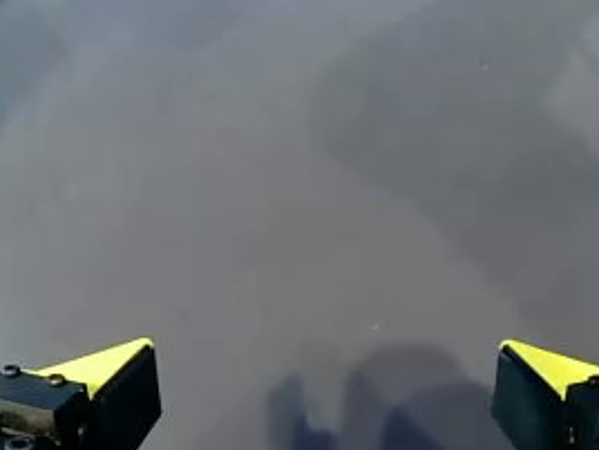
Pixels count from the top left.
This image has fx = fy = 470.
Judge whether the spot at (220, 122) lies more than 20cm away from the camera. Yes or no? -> yes
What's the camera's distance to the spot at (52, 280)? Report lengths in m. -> 0.342m
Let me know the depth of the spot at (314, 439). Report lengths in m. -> 0.253m
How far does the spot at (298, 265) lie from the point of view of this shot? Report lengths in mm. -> 297mm
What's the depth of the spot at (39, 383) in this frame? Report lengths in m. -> 0.080m
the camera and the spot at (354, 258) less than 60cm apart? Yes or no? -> yes
